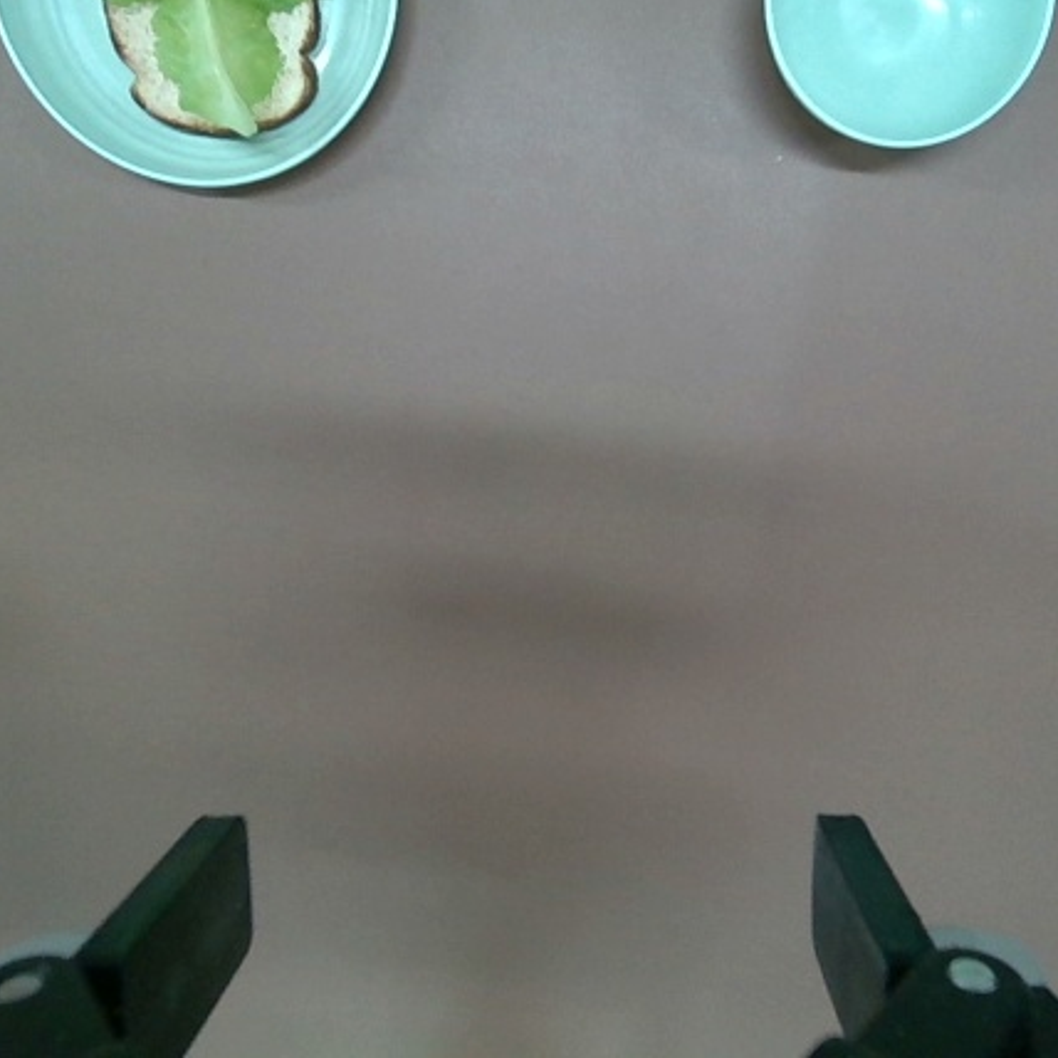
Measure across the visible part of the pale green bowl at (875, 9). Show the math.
Real size: about 13.2 cm
Endpoints: (765, 9), (1051, 9)
Size in pixels = 1051 - 765 = 286 px
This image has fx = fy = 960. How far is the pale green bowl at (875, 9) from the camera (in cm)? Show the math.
Depth = focal length * real size / size in pixels = 960 * 13.2 / 286 = 44.3 cm
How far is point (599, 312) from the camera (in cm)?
51.3
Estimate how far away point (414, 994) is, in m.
0.607
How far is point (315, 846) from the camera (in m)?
0.583
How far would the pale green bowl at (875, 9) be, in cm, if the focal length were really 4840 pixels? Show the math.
Depth = focal length * real size / size in pixels = 4840 * 13.2 / 286 = 223.4 cm
